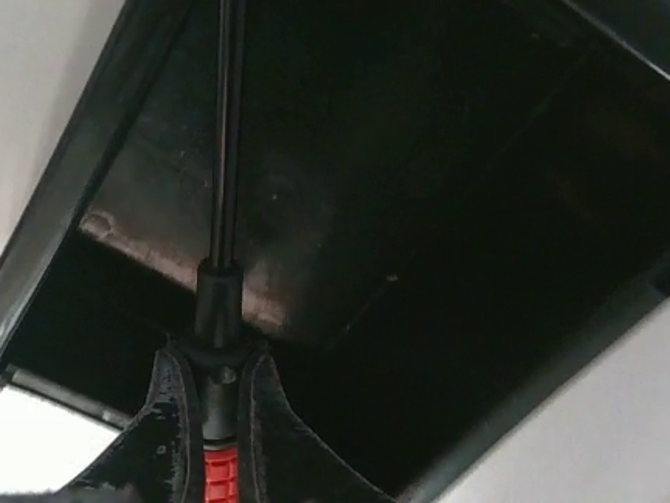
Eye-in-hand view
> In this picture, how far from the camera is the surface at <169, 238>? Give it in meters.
About 0.212 meters.
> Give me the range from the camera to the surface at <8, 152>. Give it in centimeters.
About 19.3 centimeters from the camera.
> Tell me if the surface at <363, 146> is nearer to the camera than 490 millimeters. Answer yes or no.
yes
